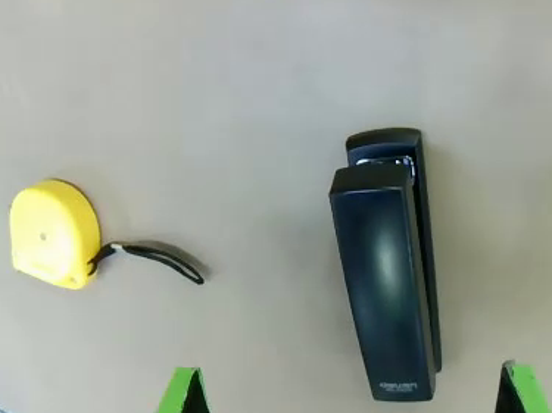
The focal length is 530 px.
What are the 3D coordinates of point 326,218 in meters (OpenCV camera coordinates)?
(0.023, 0.005, 0.245)

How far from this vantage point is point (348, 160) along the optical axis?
0.225 meters

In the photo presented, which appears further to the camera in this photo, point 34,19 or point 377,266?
point 34,19

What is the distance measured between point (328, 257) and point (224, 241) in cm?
5.4

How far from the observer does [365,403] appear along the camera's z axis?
0.270 m

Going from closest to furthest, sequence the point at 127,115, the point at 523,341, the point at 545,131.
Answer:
the point at 545,131 → the point at 523,341 → the point at 127,115

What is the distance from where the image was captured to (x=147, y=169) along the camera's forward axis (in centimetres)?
27.1

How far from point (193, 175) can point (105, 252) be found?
0.237 ft

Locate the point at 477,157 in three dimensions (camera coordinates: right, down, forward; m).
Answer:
(0.085, -0.021, 0.214)

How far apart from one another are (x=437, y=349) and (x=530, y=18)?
6.15 inches

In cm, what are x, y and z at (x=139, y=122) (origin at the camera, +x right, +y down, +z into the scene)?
(-7.0, -4.2, 26.4)

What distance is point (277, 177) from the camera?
0.812 feet

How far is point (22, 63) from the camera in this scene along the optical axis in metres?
0.281

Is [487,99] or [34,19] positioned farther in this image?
[34,19]

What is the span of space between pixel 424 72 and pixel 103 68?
0.525 feet

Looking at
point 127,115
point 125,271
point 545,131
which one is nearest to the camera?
point 545,131

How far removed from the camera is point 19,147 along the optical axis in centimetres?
29.9

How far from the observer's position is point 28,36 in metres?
0.273

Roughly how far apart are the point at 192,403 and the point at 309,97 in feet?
0.486

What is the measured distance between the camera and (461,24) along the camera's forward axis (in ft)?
0.654

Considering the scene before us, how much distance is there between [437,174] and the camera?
222 mm

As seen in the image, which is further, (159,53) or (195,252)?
(195,252)

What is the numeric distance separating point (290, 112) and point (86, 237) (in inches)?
5.23
